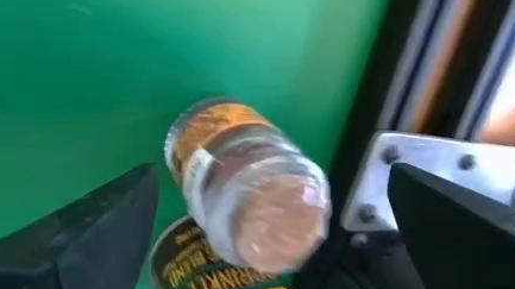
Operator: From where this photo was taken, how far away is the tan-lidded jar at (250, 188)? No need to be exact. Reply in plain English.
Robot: The tan-lidded jar at (250, 188) has a depth from the camera of 4 inches.
